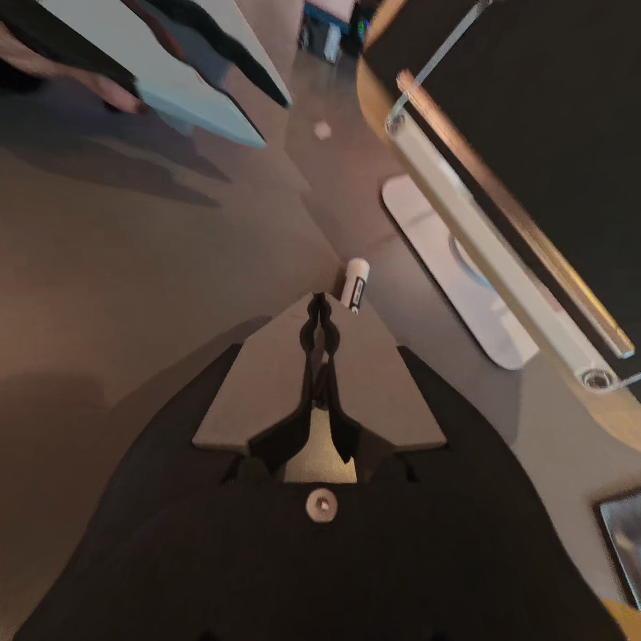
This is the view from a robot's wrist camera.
pixel (590, 175) depth from viewpoint (inches) = 5.6
distance between pixel (360, 129) and pixel (602, 193) (inches) = 9.9
pixel (602, 193) distance from lens (inches) = 5.5
depth of pixel (633, 192) (inches) = 5.3
